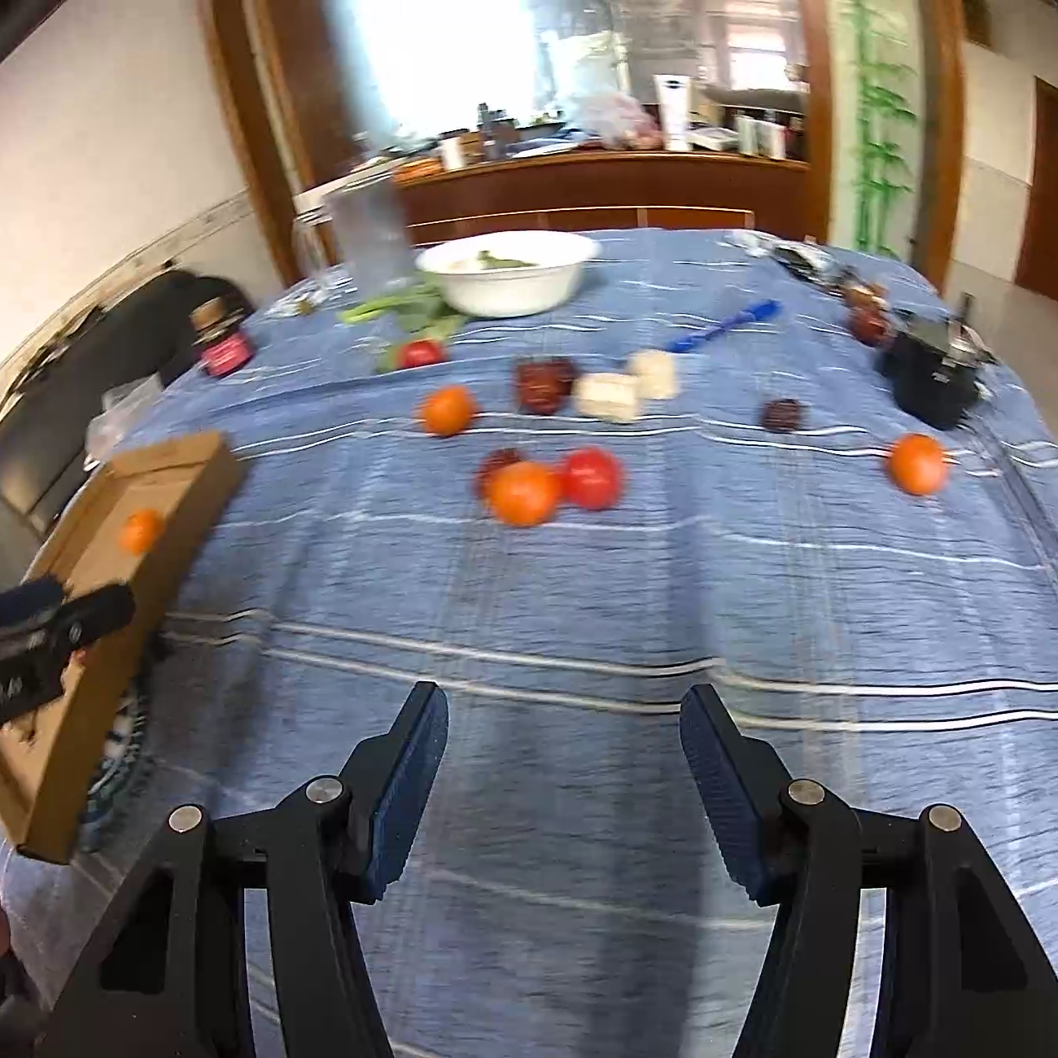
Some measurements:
Question: Determine the physical width of the round glossy tomato at column 593, row 475. Use millimetres. Number only.
Answer: 28

Question: Give me the range from the camera to the round glossy tomato at column 593, row 475. Use millimetres. Number only.
Answer: 219

Question: From this vantage point, how far off is the white bowl at column 530, row 281 (millimetres)? Number only.
Answer: 343

